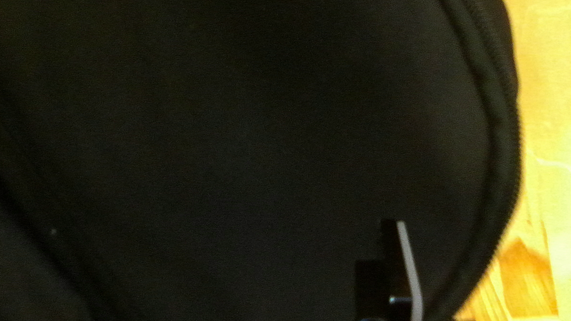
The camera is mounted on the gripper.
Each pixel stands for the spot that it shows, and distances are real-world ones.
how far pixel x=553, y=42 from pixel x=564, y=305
I get 15.0 cm.
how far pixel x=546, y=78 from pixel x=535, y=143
I get 3.6 cm.
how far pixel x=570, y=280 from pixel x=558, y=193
I get 5.2 cm.
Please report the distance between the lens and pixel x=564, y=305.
Close to 27.4 cm.
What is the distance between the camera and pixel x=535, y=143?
I'd estimate 27.4 cm.
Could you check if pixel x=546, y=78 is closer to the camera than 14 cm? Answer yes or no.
No.
